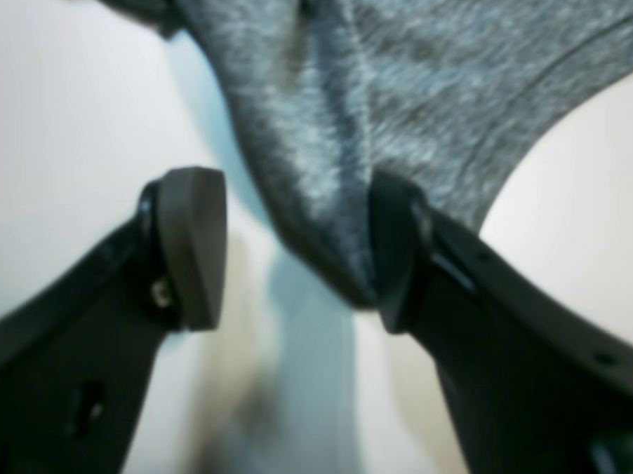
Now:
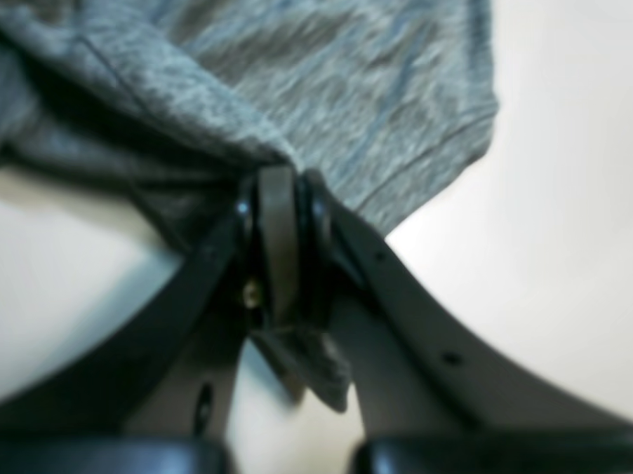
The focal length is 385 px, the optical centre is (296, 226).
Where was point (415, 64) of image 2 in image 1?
out of view
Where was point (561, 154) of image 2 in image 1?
out of view
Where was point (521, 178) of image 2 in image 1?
out of view
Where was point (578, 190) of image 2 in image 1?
out of view
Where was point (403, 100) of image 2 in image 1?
out of view
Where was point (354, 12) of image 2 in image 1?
out of view
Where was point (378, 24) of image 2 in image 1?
out of view
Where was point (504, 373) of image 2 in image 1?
on the gripper
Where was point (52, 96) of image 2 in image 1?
out of view
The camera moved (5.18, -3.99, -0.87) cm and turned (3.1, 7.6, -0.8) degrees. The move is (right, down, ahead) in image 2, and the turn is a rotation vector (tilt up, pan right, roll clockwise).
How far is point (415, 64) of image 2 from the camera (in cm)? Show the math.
In image 1: out of view, so can't triangulate
Depth ≈ 19.4 cm
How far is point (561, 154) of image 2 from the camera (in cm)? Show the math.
In image 1: out of view, so can't triangulate
Depth ≈ 21.1 cm
